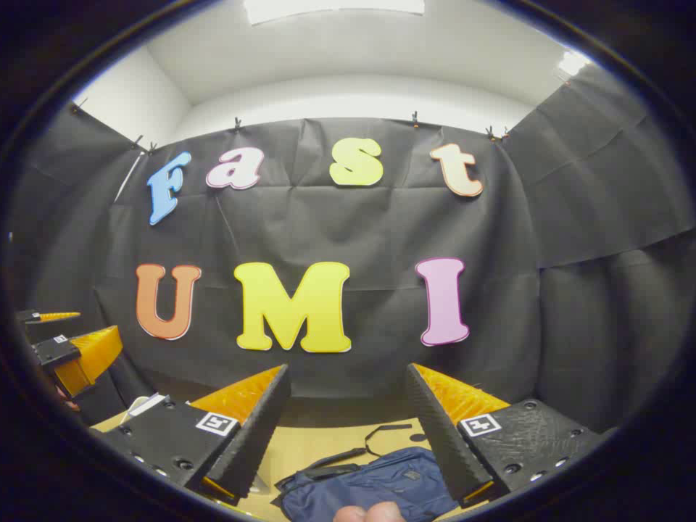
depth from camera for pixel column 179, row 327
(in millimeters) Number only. 619
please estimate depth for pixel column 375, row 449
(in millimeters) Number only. 501
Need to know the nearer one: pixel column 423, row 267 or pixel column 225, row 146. pixel column 423, row 267
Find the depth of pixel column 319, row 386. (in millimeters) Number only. 603
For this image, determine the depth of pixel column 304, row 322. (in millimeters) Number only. 658
